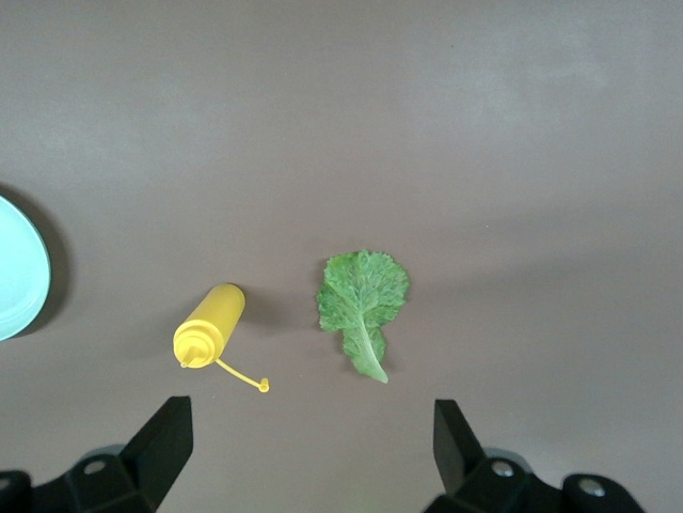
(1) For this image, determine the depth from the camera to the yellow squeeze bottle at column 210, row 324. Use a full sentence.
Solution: From the viewpoint of this photo, the yellow squeeze bottle at column 210, row 324 is 15.5 inches away.
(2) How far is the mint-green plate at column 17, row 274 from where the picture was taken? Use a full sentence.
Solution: The picture puts the mint-green plate at column 17, row 274 at a depth of 19.4 inches.
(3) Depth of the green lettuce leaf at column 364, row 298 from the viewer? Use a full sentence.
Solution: The green lettuce leaf at column 364, row 298 has a depth from the camera of 20.5 inches.
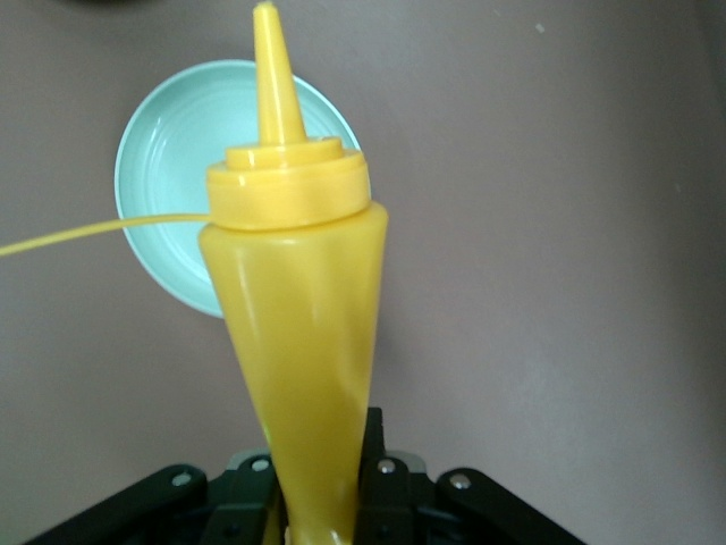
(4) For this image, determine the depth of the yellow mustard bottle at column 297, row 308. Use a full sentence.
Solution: From the viewpoint of this photo, the yellow mustard bottle at column 297, row 308 is 3.5 inches away.
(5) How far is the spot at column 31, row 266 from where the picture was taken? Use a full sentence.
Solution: The picture puts the spot at column 31, row 266 at a depth of 14.9 inches.
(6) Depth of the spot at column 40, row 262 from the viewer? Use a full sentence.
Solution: The spot at column 40, row 262 has a depth from the camera of 14.9 inches.
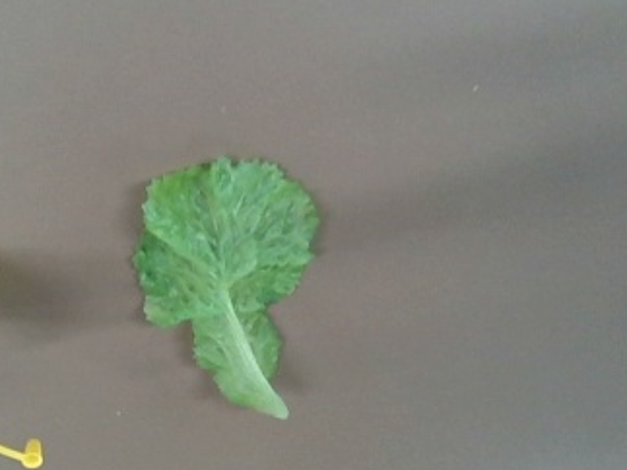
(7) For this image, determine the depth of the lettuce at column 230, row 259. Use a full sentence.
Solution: From the viewpoint of this photo, the lettuce at column 230, row 259 is 18.2 inches away.
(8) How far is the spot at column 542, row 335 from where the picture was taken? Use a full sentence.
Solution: The picture puts the spot at column 542, row 335 at a depth of 21.7 inches.
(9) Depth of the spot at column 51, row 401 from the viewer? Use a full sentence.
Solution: The spot at column 51, row 401 has a depth from the camera of 19.3 inches.
